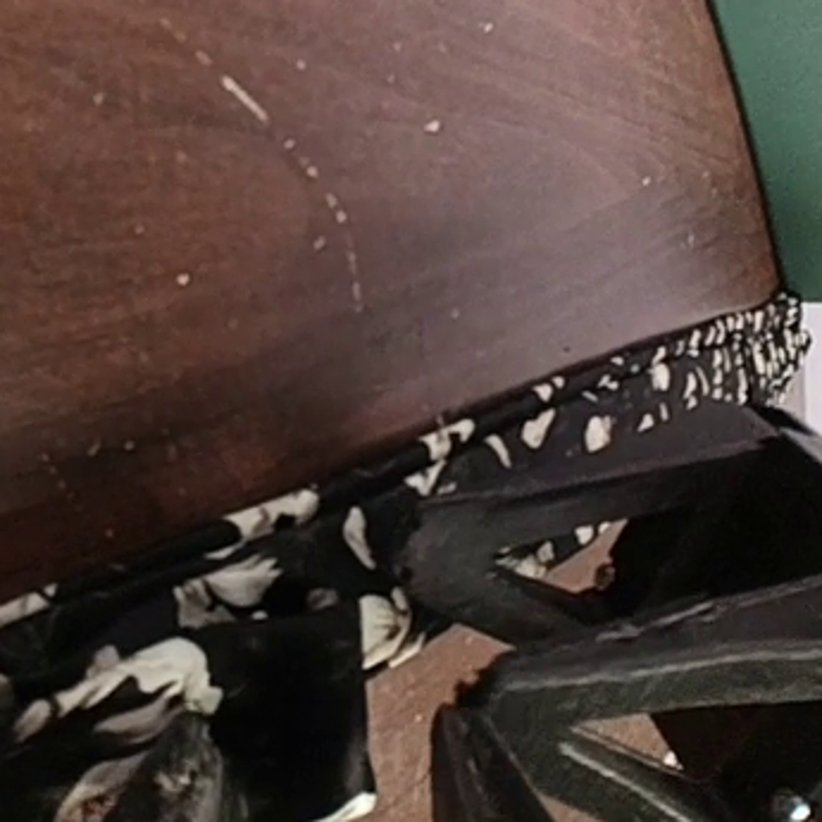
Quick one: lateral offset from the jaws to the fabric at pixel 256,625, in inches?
It comes to 0.4 in to the left.
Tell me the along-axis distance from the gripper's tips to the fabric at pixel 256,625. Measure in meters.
The fabric at pixel 256,625: 0.019 m.
